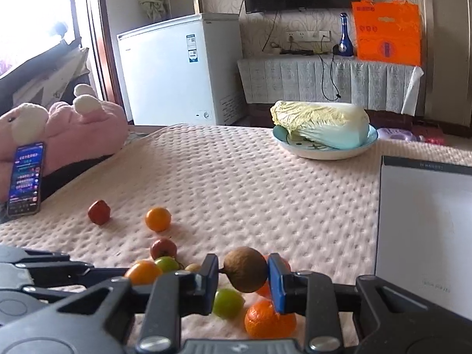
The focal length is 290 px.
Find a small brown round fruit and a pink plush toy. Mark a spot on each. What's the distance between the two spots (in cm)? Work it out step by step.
Small brown round fruit: at (243, 264), depth ≈ 13.4 cm
Pink plush toy: at (92, 128), depth ≈ 54.2 cm
Offset across the image ≈ 35.3 cm
Depth offset = 54.2 - 13.4 = 40.8 cm
Total distance = √(offset across the image² + depth offset²) = √(35.3² + 40.8²) = 54.0 cm
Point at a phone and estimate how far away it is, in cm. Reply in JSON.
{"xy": [25, 190], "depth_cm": 44.3}
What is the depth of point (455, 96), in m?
1.589
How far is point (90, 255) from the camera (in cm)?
32.8
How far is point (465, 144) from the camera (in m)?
1.593
